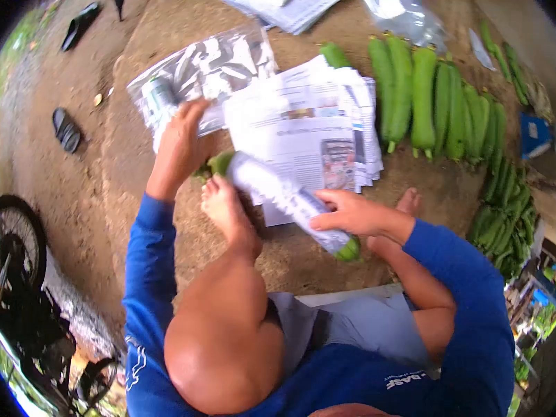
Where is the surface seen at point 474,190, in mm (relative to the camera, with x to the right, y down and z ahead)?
(798, -81, 591)

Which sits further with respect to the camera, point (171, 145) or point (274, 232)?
point (274, 232)

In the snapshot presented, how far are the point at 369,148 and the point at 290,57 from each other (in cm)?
30.2

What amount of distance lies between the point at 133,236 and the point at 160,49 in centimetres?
50.2

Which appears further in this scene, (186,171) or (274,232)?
(274,232)

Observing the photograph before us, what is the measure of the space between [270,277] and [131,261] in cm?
48.9

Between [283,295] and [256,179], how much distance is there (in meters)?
0.205

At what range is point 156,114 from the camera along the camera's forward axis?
0.402 metres

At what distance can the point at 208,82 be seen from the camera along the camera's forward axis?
1.432ft

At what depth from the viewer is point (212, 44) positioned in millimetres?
403

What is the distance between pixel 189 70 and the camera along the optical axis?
0.421 meters

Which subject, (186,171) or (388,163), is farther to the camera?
(388,163)

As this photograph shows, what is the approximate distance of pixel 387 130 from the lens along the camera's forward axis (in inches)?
18.17

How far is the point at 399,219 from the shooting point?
300mm

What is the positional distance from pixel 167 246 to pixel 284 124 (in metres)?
0.382

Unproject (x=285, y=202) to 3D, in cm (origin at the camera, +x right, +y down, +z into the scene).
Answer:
(1.3, -1.1, 36.2)

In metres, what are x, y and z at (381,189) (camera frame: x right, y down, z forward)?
(0.309, -0.059, 0.588)

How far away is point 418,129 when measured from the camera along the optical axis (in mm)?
406

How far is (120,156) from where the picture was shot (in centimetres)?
48.6

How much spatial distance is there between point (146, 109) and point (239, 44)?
0.278 metres

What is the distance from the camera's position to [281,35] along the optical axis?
414mm
